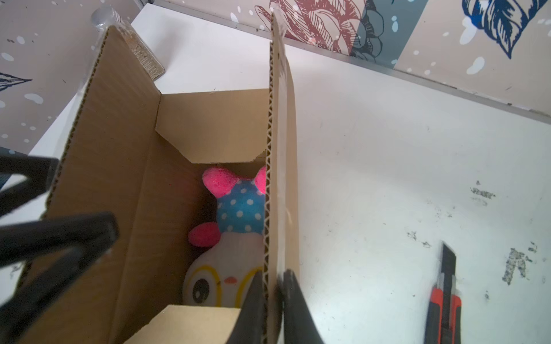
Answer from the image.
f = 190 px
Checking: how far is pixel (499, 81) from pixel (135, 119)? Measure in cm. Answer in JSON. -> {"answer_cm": 51.9}
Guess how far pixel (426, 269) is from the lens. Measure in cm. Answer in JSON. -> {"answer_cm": 26.4}
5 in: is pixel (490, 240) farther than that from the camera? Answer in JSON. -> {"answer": true}
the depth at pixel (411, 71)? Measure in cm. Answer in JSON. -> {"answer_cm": 36.9}
